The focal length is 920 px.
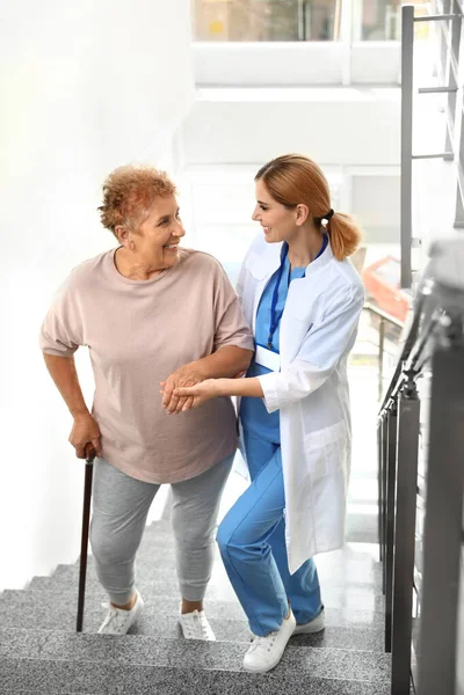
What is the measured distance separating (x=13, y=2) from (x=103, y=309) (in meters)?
1.23

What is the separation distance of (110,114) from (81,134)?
21.0 inches

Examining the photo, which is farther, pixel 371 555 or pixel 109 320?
pixel 371 555

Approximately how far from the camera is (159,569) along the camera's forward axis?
438 cm

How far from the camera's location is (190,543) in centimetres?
279

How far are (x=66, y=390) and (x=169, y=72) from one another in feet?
12.1

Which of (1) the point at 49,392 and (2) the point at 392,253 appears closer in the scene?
(1) the point at 49,392

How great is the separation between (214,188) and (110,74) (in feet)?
13.1

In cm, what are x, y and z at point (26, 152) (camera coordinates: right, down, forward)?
(-72, -69, 325)

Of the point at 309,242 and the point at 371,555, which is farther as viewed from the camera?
the point at 371,555

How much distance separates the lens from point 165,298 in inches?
98.0

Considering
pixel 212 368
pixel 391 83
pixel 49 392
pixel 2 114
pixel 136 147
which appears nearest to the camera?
pixel 212 368

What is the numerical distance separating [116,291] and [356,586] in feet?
7.32

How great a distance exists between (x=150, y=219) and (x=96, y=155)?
1.89 metres

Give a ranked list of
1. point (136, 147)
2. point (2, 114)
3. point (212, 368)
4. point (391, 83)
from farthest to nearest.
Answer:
point (391, 83) → point (136, 147) → point (2, 114) → point (212, 368)

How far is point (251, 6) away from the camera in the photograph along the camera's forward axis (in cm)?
802

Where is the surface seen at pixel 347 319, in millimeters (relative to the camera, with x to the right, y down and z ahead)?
(301, -74, 2408)

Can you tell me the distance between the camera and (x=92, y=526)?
108 inches

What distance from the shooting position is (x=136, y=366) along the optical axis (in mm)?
2520

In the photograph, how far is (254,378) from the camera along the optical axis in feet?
7.88

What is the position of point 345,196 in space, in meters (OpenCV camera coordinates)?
(0.97, -1.30, 7.94)

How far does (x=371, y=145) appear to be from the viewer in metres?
7.47

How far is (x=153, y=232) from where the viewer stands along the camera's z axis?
242 cm
